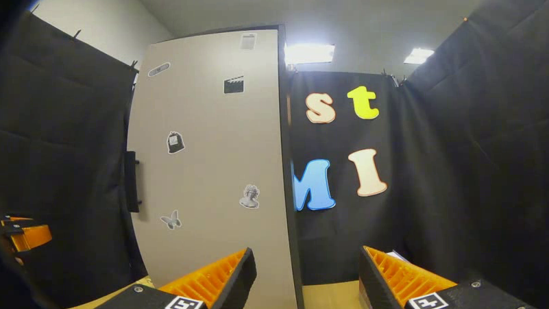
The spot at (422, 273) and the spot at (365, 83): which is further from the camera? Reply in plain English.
Between the spot at (365, 83) and the spot at (422, 273), the one that lies farther from the camera is the spot at (365, 83).
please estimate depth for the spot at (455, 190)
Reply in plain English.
Looking through the camera, the spot at (455, 190) is about 653 mm away.
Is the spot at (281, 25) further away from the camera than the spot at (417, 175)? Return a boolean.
false
